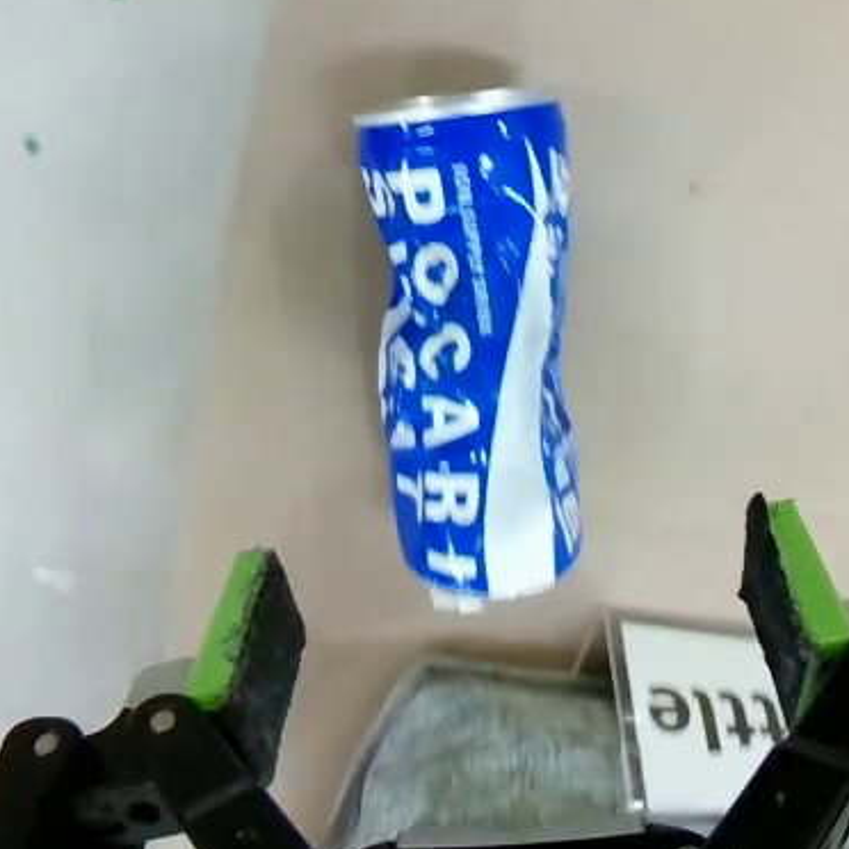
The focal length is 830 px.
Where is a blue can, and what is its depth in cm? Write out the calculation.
Position in the image: (471, 350)
Edges: (379, 359), (560, 342)
Size in the image = sqrt((560 - 379)^2 + (359 - 342)^2) = 182 px
Actual size ≈ 4.7 cm
Distance from the camera = focal length * actual size / size in the image = 830 * 4.7 / 182 = 21.4 cm
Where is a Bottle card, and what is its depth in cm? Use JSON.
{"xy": [681, 688], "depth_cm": 26.7}
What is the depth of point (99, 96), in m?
1.010
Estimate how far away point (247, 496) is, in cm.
25.5
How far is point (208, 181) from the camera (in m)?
1.069
